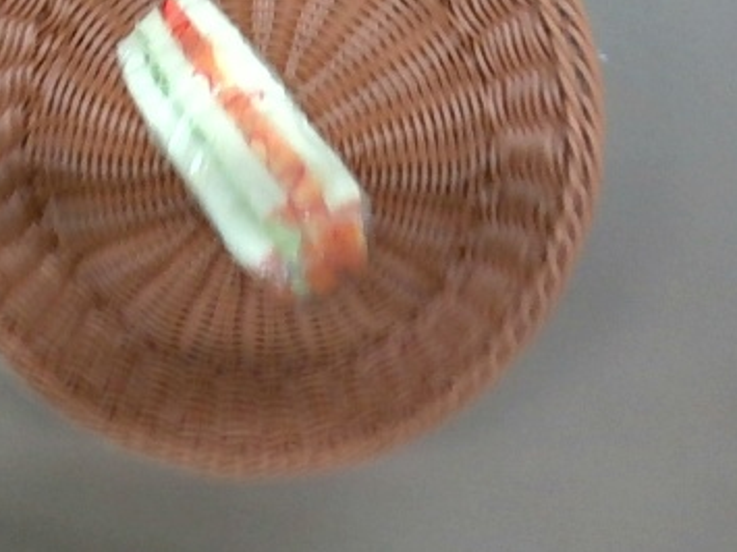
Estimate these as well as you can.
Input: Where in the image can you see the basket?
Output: (30,357)
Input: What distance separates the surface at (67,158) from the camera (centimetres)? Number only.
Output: 37.5
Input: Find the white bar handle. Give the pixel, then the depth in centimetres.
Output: No white bar handle in this image
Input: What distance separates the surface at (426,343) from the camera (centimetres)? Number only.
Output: 39.9
